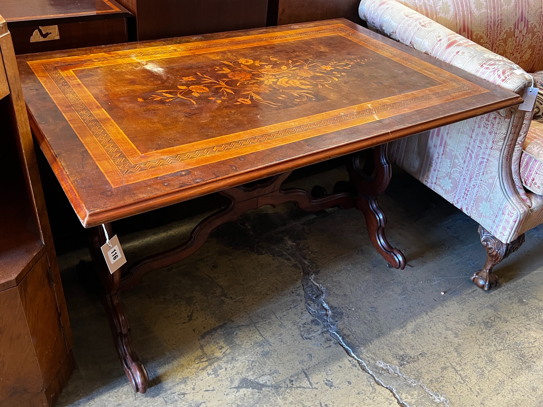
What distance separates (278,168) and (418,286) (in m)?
1.06

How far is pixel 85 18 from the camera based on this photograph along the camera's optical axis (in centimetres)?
154

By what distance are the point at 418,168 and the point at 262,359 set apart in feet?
3.44

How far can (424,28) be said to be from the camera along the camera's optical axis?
1.84 meters

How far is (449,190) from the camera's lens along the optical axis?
1.96 m

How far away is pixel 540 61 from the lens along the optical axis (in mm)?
2541

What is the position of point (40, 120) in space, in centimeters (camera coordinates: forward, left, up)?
(114, 54, 20)

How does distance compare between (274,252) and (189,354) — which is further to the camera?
(274,252)

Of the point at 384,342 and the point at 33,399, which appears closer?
the point at 33,399

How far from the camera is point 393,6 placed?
6.46 ft

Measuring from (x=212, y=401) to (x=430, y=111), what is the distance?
1066mm

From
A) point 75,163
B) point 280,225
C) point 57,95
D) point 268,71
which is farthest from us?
point 280,225

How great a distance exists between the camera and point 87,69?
1.40 meters

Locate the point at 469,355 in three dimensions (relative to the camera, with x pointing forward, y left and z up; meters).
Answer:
(1.66, -0.68, -0.52)

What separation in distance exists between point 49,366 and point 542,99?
2069 mm

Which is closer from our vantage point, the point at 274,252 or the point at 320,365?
the point at 320,365

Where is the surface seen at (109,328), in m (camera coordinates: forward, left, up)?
(1.63, 0.55, -0.42)

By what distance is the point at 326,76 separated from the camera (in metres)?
1.56

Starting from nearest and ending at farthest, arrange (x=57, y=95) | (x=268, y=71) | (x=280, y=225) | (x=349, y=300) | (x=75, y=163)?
(x=75, y=163) → (x=57, y=95) → (x=268, y=71) → (x=349, y=300) → (x=280, y=225)

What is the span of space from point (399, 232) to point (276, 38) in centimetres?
102

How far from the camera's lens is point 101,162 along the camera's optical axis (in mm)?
1047

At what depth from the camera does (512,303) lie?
1.89m

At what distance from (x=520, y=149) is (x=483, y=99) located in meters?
0.36
